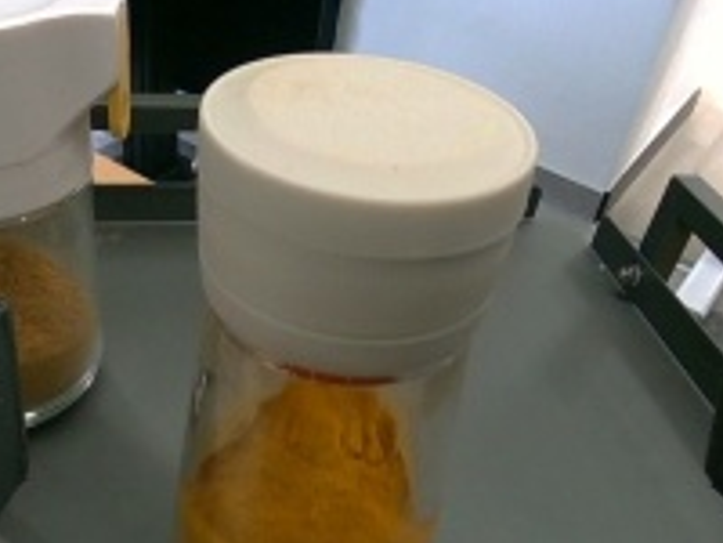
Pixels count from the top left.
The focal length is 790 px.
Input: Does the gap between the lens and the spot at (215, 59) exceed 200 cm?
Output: no
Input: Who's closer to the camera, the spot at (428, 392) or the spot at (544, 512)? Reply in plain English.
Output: Of the two, the spot at (428, 392) and the spot at (544, 512), the one nearest the camera is the spot at (428, 392).
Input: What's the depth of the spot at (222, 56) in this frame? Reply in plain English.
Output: Seen from the camera, the spot at (222, 56) lies at a depth of 152.7 cm.
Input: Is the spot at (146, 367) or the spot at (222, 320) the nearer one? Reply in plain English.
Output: Depth-wise, of the spot at (146, 367) and the spot at (222, 320), the nearer is the spot at (222, 320).
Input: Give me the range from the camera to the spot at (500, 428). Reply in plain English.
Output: Along the camera's viewing axis, the spot at (500, 428) is 26.9 cm out.
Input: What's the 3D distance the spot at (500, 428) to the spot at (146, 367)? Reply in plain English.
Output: Between the spot at (500, 428) and the spot at (146, 367), the distance is 12.3 cm.
